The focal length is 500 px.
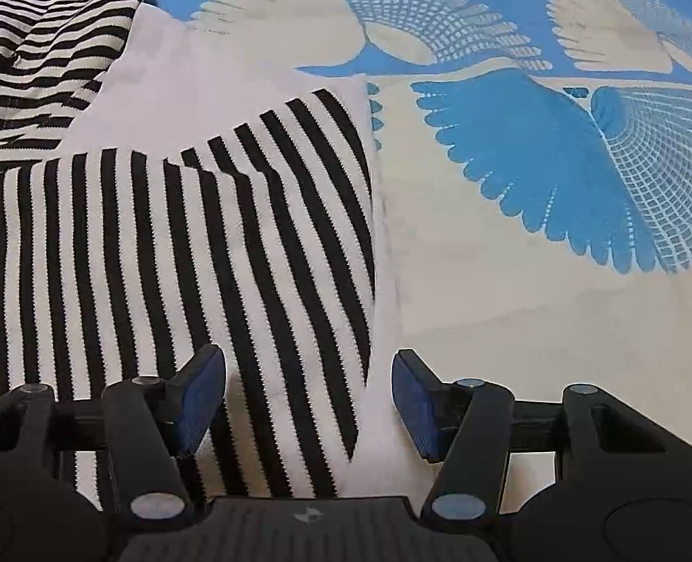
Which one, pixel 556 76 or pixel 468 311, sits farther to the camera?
pixel 556 76

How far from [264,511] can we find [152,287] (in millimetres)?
163

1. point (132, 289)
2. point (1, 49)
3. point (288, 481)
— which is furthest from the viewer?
point (1, 49)

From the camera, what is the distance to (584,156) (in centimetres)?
28.2

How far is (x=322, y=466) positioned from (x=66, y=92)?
0.257 metres

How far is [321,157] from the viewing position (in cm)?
24.3

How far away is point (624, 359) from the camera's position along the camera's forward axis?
0.734 feet

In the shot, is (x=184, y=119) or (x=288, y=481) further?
(x=184, y=119)

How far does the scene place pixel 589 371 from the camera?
22.0 cm

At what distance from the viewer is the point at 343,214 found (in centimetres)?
22.9

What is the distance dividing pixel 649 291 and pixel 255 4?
0.320 metres

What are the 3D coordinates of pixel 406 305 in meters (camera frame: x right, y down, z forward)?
(0.027, 0.011, 0.228)

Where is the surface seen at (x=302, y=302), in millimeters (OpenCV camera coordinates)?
(-18, 9, 209)

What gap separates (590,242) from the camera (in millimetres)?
254

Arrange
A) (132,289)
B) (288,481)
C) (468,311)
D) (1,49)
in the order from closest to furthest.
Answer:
(288,481) < (132,289) < (468,311) < (1,49)

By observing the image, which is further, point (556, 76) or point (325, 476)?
point (556, 76)

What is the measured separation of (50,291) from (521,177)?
0.812 feet

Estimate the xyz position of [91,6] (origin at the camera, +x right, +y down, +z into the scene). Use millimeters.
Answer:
(-174, -187, 283)

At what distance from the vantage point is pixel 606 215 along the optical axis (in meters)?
0.263

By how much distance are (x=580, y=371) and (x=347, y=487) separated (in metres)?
0.120

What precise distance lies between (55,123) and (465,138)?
241mm

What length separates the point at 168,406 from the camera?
9.5cm

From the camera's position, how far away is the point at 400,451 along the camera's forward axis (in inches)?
7.55
